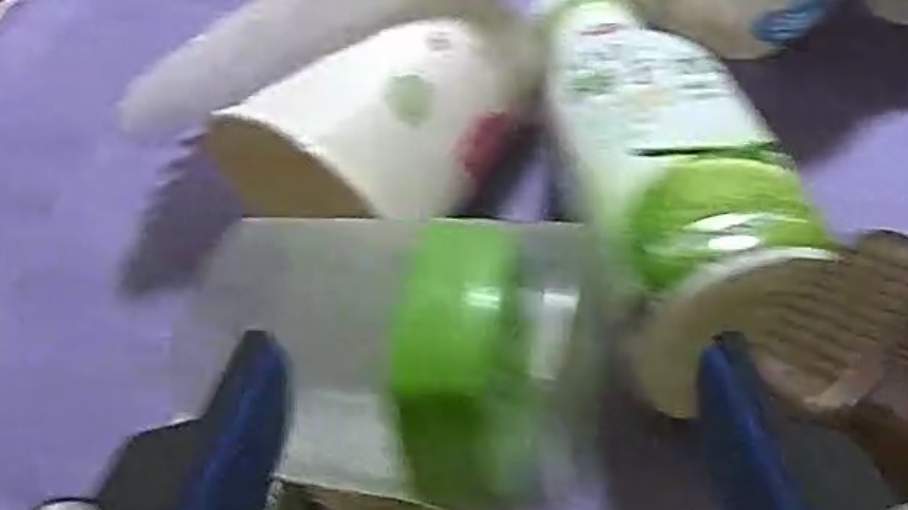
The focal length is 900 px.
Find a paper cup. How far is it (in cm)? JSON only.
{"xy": [397, 127], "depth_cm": 23.6}
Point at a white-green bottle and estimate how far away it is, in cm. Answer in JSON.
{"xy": [681, 179], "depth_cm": 19.6}
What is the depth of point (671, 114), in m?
0.216
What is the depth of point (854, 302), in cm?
15.7
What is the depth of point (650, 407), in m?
0.214
